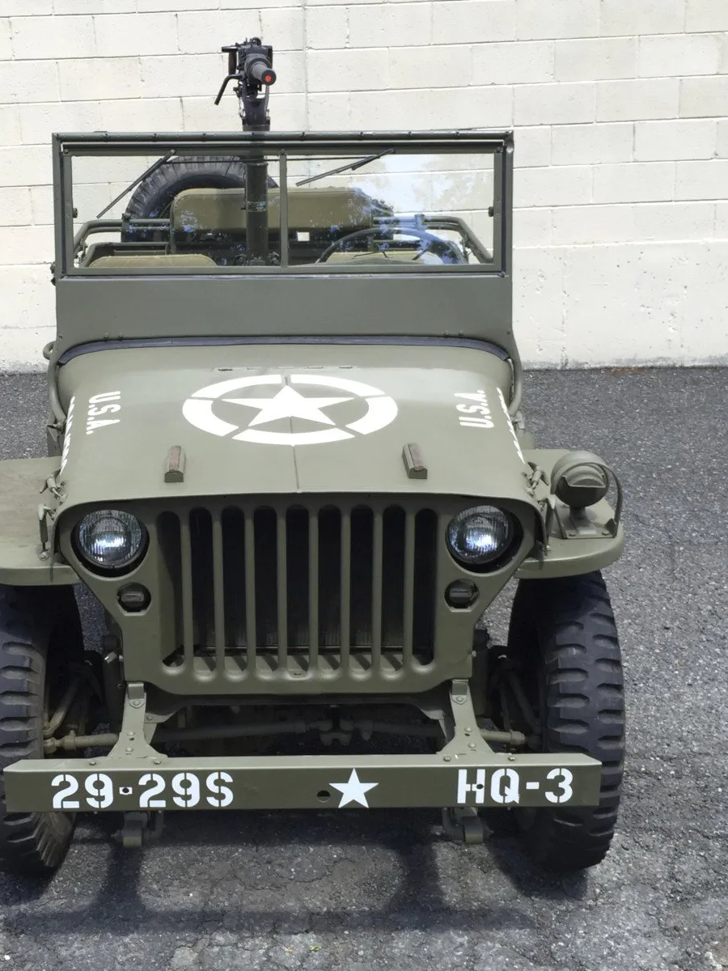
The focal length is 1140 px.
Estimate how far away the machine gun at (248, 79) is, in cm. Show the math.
Edges: (254, 37), (243, 131)
True size ≈ 35.1 cm
Size in the image = √((254 − 243)² + (131 − 37)²) = 95 px
Distance = focal length × true size / size in the image = 1140 × 35.1 / 95 = 421.2 cm
